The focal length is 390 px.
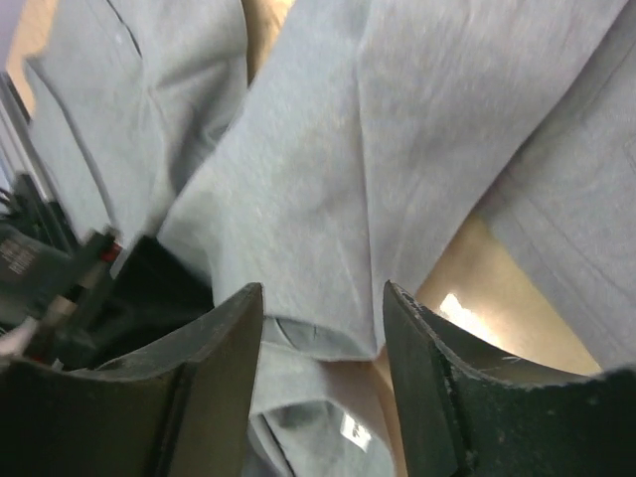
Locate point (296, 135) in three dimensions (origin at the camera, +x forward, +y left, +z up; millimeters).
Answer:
(202, 15, 56)

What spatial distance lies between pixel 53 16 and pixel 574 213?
57.2 centimetres

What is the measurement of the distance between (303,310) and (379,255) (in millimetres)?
50

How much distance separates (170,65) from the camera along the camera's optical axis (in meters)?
0.266

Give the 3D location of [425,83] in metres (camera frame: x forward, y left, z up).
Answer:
(0.174, -0.045, 0.072)

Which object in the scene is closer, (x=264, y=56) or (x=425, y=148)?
(x=425, y=148)

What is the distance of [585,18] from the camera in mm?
158

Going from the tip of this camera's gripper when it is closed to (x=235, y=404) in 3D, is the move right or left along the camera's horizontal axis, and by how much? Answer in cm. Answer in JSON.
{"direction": "left", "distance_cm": 2.2}

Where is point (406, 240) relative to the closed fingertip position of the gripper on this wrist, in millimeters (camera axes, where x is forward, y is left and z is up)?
(44, -41, 20)

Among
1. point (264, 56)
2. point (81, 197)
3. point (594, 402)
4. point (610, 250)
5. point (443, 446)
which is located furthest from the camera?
point (81, 197)

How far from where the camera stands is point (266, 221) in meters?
0.215

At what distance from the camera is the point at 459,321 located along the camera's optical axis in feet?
0.717

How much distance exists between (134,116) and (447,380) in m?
0.395

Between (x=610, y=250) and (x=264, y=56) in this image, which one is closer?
(x=610, y=250)

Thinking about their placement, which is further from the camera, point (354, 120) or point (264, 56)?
point (264, 56)

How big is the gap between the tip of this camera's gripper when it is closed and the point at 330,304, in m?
0.056

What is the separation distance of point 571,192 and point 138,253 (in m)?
0.253

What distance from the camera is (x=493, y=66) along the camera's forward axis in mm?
168

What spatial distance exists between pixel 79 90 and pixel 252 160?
13.26 inches

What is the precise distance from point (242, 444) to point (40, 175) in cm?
54.1

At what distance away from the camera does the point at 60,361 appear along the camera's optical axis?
0.197 metres

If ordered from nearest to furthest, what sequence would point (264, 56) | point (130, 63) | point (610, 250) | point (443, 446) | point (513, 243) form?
point (443, 446) < point (610, 250) < point (513, 243) < point (264, 56) < point (130, 63)

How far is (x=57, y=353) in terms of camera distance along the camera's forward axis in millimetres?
196

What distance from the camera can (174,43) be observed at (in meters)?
0.263

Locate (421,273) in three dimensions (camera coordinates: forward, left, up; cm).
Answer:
(20.0, -4.9, -1.5)

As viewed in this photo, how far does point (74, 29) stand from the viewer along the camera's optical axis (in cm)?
42.6

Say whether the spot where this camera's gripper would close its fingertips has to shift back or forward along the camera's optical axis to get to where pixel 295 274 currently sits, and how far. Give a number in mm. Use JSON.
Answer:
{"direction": "forward", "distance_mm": 61}
